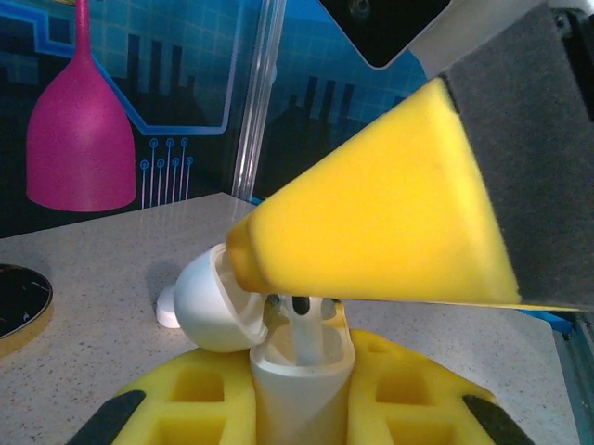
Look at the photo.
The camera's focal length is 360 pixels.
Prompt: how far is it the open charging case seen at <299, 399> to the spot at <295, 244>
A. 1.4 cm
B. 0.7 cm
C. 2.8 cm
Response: C.

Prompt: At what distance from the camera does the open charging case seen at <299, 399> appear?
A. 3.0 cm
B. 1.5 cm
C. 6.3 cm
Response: C.

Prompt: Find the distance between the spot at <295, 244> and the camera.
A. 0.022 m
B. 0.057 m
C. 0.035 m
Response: B.

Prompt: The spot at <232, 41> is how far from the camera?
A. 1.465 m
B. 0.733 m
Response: B.

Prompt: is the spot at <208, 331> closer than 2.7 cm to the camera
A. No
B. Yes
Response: A.

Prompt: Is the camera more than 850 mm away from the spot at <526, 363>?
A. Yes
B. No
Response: B.

